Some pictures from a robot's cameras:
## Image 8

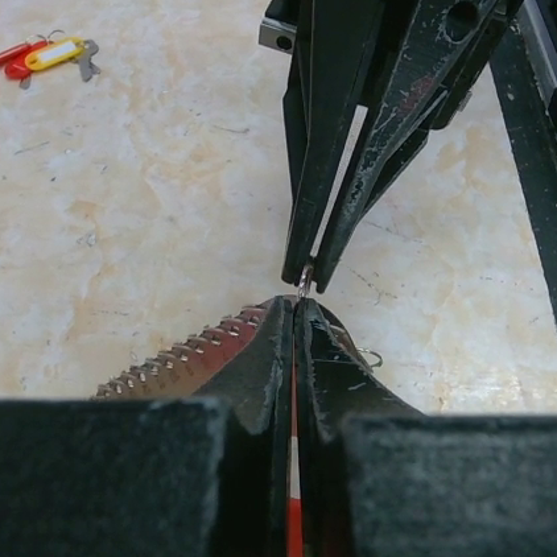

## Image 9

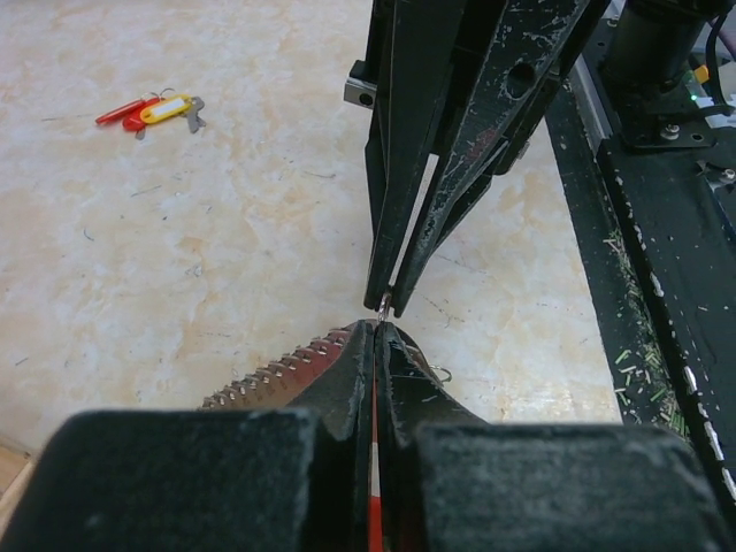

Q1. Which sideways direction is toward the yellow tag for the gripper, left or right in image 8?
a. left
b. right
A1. a

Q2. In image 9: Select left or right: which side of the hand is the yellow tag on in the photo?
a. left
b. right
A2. a

